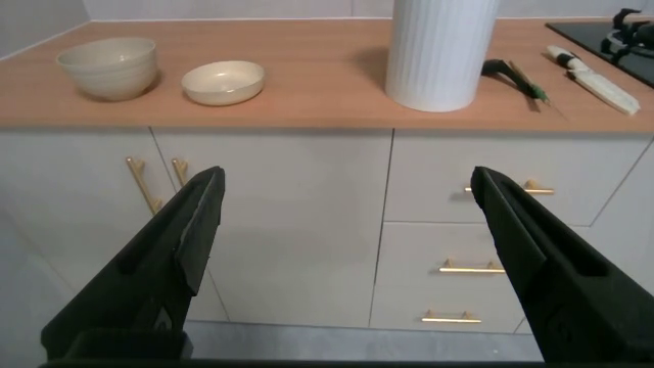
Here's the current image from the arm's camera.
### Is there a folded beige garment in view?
Nope

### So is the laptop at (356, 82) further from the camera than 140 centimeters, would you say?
Not in frame

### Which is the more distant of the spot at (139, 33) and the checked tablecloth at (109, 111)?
Not found

